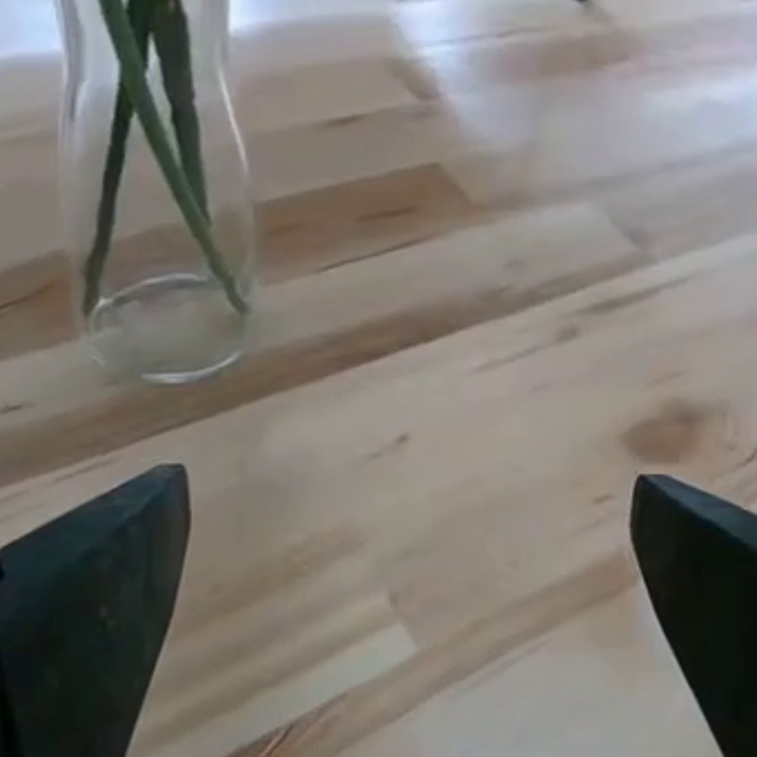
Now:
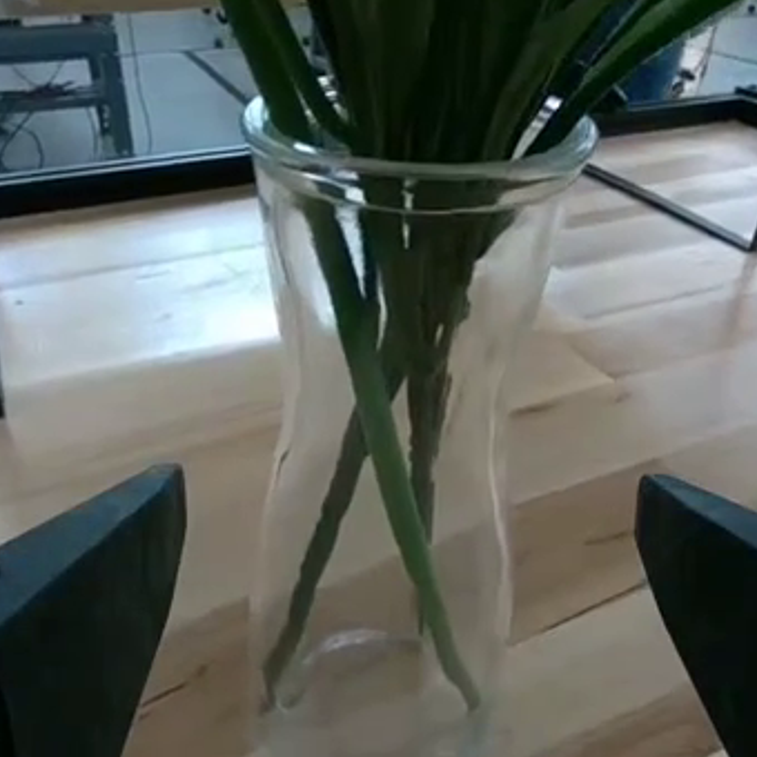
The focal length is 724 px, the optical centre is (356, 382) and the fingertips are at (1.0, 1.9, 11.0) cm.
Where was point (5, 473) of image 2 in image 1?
out of view
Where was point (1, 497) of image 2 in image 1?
out of view
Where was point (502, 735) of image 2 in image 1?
[265, 333]
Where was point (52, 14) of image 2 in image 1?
out of view
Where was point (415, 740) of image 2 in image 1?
[201, 336]
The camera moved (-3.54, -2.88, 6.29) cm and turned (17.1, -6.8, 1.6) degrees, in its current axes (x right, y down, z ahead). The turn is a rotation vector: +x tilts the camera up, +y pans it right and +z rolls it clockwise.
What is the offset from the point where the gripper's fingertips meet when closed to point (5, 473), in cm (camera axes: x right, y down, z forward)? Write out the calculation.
Same point in image 1: out of view, so can't triangulate
Depth ≈ 24.2 cm
Right of the camera = (x - centre x) * depth / focal length = (5 - 356) * 24.2 / 724 = -11.7 cm
Down from the camera = (y - centre y) * depth / focal length = (473 - 382) * 24.2 / 724 = 3.0 cm
From the fingertips = (right, down, depth) - fingertips = (-11.7, 3.0, 24.2) - (1.0, 1.9, 11.0) = (-12.7, 1.1, 13.2) cm
Would closing now pinch that exact spot? no
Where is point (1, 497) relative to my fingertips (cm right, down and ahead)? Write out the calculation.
Same point in image 1: out of view, so can't triangulate
Depth ≈ 23.3 cm
Right of the camera = (x - centre x) * depth / focal length = (1 - 356) * 23.3 / 724 = -11.4 cm
Down from the camera = (y - centre y) * depth / focal length = (497 - 382) * 23.3 / 724 = 3.7 cm
From the fingertips = (right, down, depth) - fingertips = (-11.4, 3.7, 23.3) - (1.0, 1.9, 11.0) = (-12.4, 1.8, 12.3) cm
Would closing now pinch that exact spot? no
